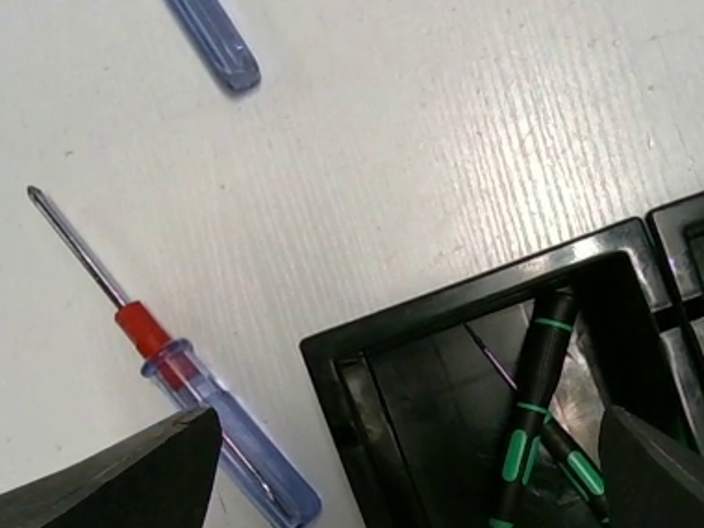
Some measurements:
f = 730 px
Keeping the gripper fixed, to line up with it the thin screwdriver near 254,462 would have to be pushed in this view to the right.
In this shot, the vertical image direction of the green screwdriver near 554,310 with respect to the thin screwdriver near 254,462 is up.
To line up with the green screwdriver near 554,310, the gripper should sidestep right.
